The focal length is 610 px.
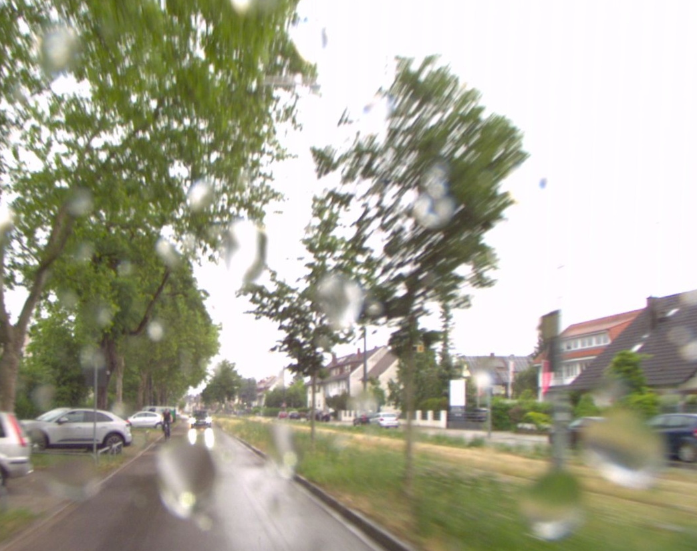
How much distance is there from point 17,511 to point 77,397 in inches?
1399

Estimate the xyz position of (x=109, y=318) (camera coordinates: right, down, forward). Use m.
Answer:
(-9.60, 1.48, 23.10)

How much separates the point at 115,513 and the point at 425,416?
169 feet

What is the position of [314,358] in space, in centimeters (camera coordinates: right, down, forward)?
(-100, 212, 1609)

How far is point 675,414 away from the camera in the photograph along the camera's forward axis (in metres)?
33.5

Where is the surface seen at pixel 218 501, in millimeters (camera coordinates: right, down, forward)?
(-2322, 3951, 10187)

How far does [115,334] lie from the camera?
26151 millimetres

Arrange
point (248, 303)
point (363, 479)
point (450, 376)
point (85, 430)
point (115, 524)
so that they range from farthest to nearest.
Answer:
1. point (450, 376)
2. point (85, 430)
3. point (248, 303)
4. point (363, 479)
5. point (115, 524)

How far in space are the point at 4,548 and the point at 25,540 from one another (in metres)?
0.64

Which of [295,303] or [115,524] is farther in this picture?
[295,303]

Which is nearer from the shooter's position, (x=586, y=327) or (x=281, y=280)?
(x=281, y=280)

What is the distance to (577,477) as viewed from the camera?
50.2ft

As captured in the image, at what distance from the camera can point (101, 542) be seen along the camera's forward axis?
21.8 ft

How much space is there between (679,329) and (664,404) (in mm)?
9347

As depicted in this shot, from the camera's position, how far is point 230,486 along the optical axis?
11927 mm

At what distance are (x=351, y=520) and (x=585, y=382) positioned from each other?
3886cm

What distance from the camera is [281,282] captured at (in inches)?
647

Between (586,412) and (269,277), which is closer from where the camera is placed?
(269,277)

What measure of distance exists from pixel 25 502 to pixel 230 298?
8.44 metres

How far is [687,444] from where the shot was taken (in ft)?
72.4

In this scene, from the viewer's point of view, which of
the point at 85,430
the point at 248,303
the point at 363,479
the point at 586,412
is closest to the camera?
the point at 363,479

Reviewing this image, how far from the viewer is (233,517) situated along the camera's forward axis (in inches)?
338

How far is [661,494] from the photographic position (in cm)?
1274
